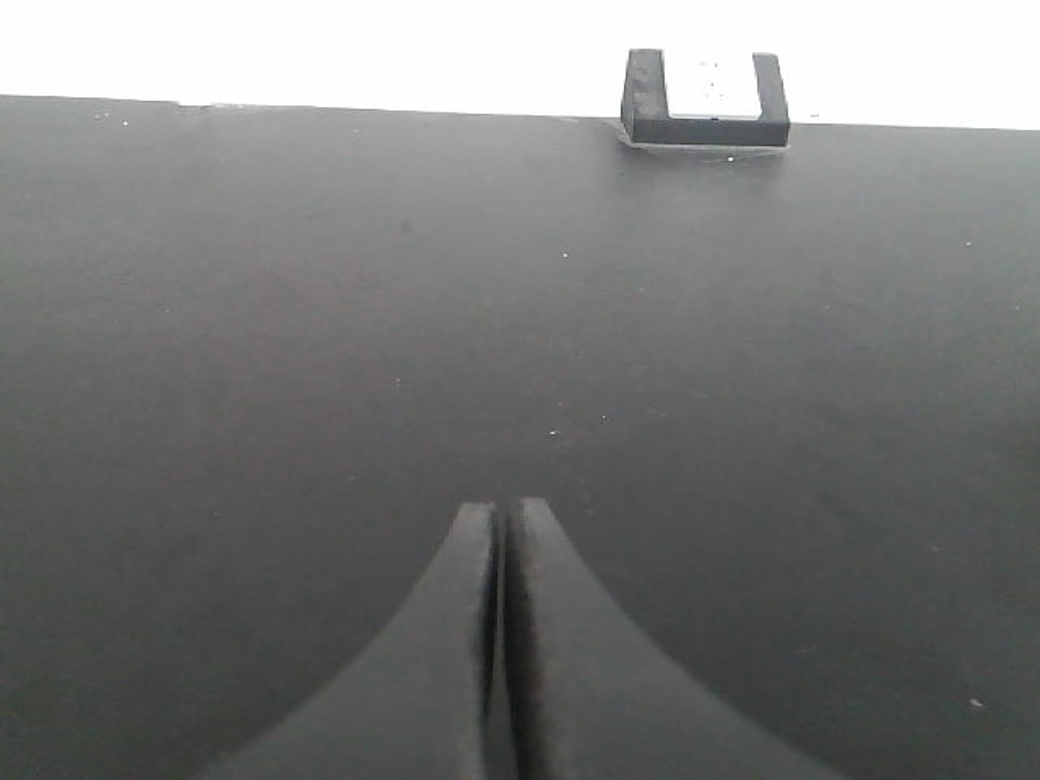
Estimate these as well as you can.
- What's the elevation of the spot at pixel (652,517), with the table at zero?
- It's 0.000 m up.
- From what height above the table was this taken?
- It's 0.224 m up.
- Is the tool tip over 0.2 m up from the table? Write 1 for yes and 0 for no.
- 0
